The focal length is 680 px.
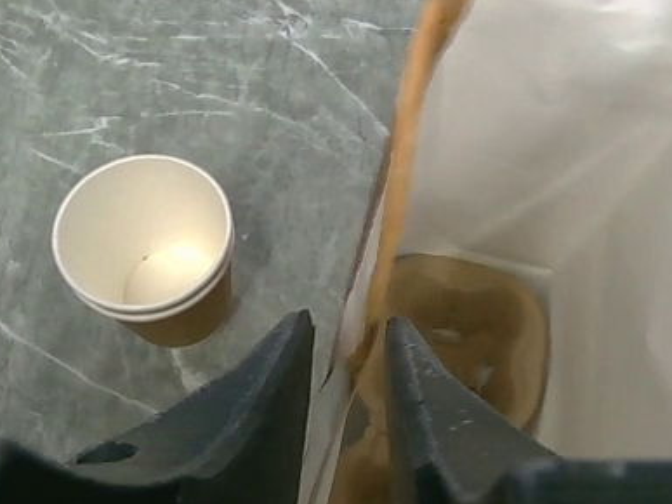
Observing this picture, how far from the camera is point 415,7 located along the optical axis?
1.817ft

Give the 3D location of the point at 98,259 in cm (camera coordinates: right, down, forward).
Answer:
(-13.0, 0.4, 38.0)

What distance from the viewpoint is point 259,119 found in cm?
50.4

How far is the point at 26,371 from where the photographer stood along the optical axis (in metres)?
0.422

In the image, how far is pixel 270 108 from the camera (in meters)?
0.508

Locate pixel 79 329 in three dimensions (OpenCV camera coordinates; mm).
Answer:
(-160, 48, 433)

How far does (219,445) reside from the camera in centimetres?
7.9

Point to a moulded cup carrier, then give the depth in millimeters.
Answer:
(462, 331), 419 millimeters

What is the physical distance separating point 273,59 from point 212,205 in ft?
0.659

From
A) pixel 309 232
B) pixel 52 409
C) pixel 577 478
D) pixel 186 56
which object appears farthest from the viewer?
pixel 186 56

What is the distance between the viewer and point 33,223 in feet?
1.524

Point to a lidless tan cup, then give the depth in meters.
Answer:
(146, 249), 0.419 meters

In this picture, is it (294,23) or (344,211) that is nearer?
(344,211)

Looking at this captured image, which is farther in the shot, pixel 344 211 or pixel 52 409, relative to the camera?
pixel 344 211

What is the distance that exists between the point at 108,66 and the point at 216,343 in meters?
0.238

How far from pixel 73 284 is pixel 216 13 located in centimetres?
30.1

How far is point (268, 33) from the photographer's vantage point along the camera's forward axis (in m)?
0.539

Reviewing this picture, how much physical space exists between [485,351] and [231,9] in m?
0.339

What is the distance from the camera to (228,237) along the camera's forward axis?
1.124ft
